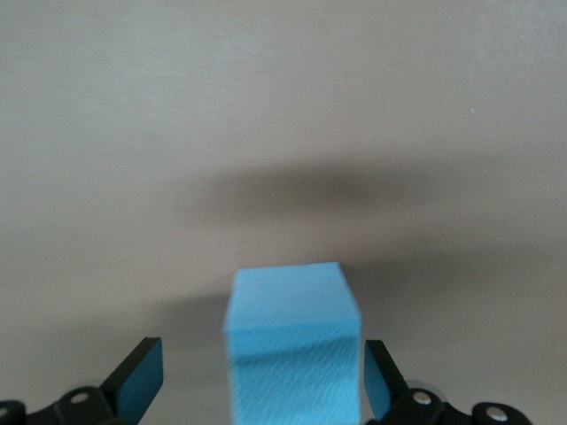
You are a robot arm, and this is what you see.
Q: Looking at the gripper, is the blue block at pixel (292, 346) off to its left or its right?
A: right
